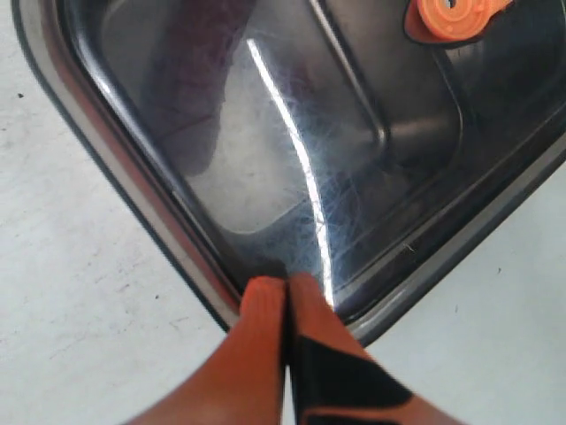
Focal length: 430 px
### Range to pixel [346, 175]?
about 8.5in

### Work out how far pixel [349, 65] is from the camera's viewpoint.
about 8.6in

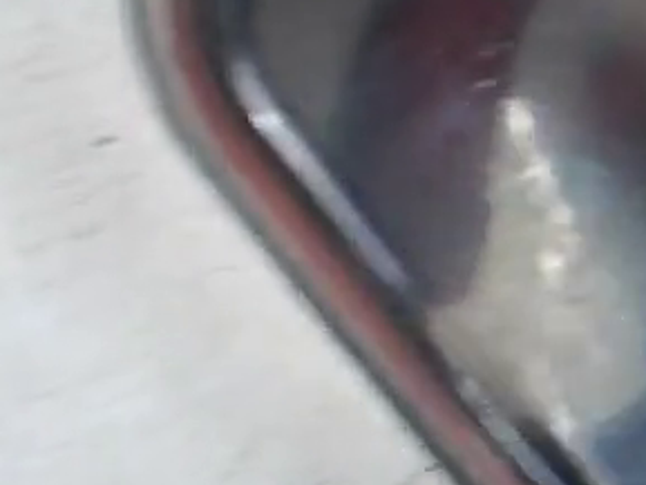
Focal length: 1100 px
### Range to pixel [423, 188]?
about 9.0in

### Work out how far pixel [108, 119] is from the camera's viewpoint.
about 8.7in

